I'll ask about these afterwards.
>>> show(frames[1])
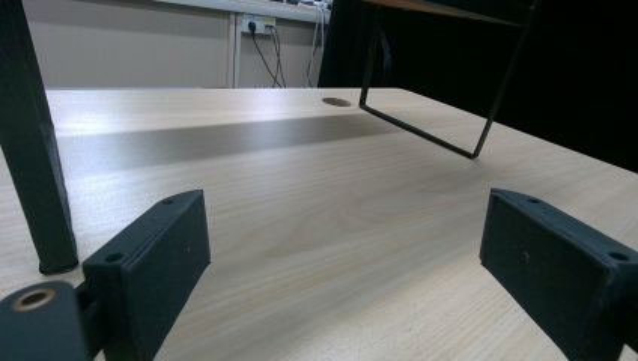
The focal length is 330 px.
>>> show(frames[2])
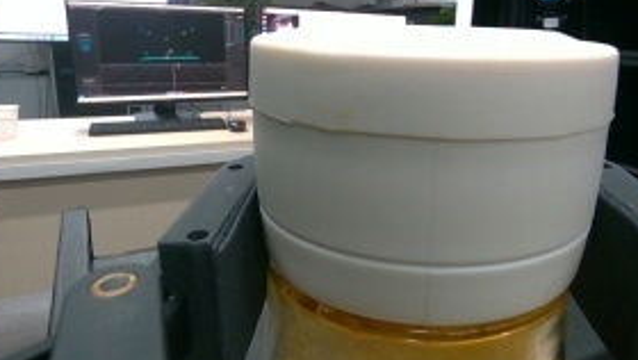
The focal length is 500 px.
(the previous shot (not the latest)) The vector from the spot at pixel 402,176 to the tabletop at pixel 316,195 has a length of 4.0 inches.
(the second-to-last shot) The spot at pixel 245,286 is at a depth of 6.6 inches.
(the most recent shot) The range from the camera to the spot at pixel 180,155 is 56.5 inches.
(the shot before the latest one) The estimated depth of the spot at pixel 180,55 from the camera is 53.4 inches.
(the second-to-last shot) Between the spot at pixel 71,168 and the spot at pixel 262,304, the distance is 7.3 inches.
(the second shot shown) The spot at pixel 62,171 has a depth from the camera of 53.0 inches.
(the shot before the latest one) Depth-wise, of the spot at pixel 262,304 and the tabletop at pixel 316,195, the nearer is the spot at pixel 262,304.
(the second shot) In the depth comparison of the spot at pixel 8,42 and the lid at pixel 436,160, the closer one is the lid at pixel 436,160.
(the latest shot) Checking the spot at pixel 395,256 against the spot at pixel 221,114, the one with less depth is the spot at pixel 395,256.
